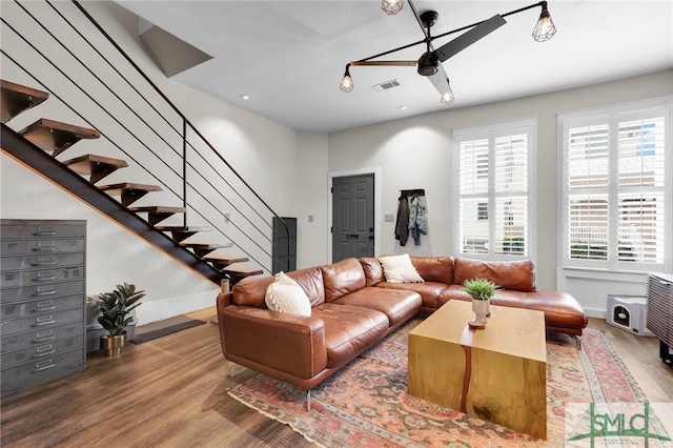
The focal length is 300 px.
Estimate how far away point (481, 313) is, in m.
2.29
